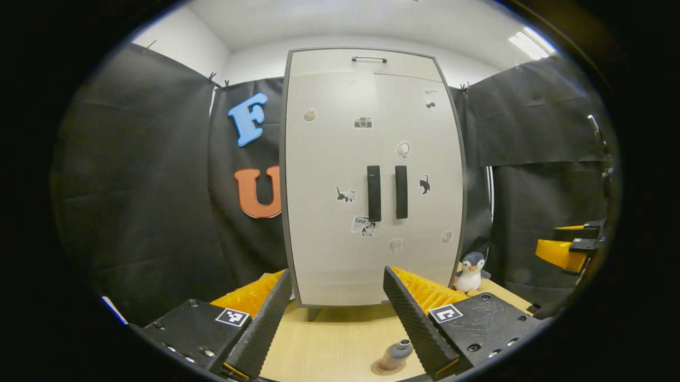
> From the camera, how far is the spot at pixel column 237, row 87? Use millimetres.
881 millimetres
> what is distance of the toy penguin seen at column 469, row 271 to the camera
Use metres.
0.533 metres
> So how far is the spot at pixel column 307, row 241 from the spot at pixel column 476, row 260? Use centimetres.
64.0 centimetres
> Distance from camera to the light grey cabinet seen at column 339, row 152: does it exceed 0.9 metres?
no
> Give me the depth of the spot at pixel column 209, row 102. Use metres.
0.768 metres
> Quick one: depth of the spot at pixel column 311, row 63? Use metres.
0.441 metres
